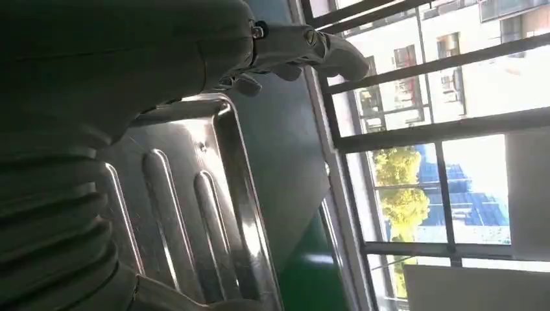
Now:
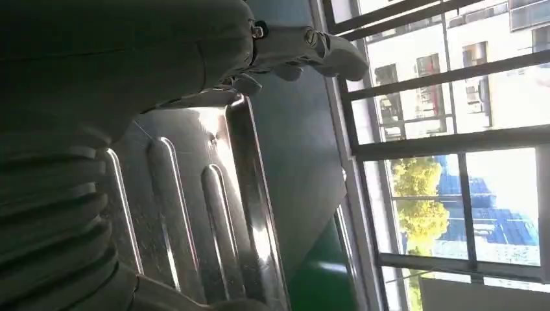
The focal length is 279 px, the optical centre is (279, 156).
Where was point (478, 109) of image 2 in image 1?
[453, 98]
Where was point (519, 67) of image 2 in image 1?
[490, 58]
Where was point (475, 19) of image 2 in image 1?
[447, 10]
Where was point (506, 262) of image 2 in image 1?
[482, 242]
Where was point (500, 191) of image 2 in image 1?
[475, 176]
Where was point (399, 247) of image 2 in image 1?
[383, 235]
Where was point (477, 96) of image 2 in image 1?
[452, 85]
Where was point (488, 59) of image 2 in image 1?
[461, 50]
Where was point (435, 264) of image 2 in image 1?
[417, 249]
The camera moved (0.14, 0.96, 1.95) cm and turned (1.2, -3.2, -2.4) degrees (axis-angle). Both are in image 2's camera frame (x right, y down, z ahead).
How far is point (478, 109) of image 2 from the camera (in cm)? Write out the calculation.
Same point in image 1: (453, 98)
Lens distortion: small
Corrected for the turn = (453, 98) rotated by (-1.2, 3.2, 2.4) degrees = (477, 110)
Shift in x = 477 − 478 = -1 px, too small to triangulate
Depth ≈ 214.1 cm
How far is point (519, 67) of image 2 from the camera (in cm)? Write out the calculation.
Same point in image 1: (490, 58)
Lens distortion: small
Corrected for the turn = (490, 58) rotated by (-1.2, 3.2, 2.4) degrees = (518, 70)
Shift in y = 70 − 67 = 3 px, too small to triangulate
Depth ≈ 199.5 cm
